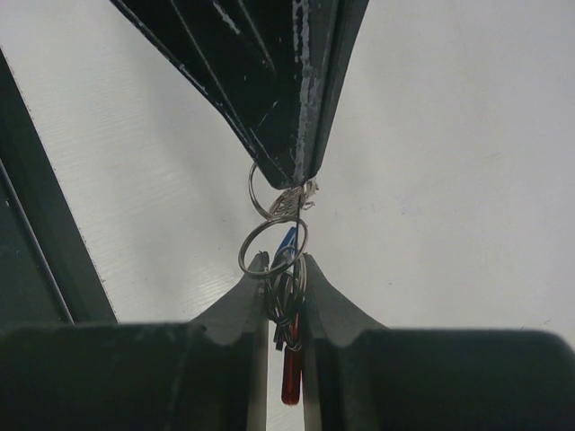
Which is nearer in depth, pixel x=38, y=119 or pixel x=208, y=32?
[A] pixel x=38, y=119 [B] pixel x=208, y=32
[B] pixel x=208, y=32
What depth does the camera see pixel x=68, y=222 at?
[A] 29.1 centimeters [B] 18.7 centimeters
[A] 29.1 centimeters
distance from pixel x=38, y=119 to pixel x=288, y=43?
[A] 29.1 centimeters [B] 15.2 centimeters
[A] 29.1 centimeters
